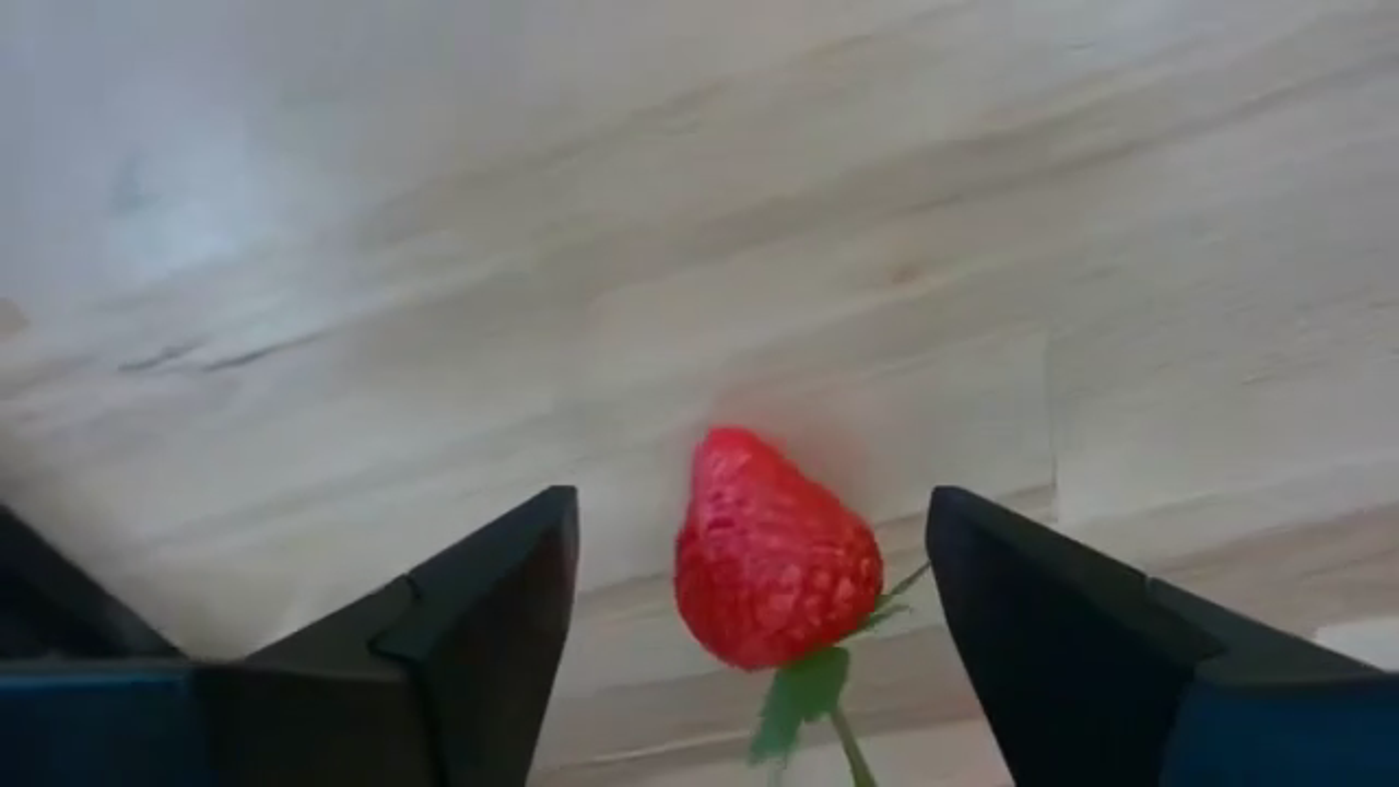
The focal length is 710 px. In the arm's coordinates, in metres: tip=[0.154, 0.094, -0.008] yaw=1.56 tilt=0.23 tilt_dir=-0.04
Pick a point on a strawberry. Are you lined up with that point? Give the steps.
Strawberry: at (779, 565)
Going straight down, the gripper lands at: (770, 524)
Gap right in the image ≈ 0.001 m
Gap up in the image ≈ 0.003 m
Image right, in the arm's axes = (cos(yaw), sin(yaw)) = (cos(1.56), sin(1.56)) = (0.011, 1.000)
Image up, in the arm's axes = (-sin(yaw), cos(yaw)) = (-1.000, 0.011)
Move = gap right × image right + gap up × image up = 0.001 × (0.011, 1.000) + 0.003 × (-1.000, 0.011) = (-0.003, 0.001) m
Goal = tip + move = (0.154, 0.094) + (-0.003, 0.001) = (0.151, 0.095) m
Length of the move = √((-0.003)² + 0.001²) = 0.003 m
Lined up (within 0.02 m)? 0.003 < 0.02, so yes
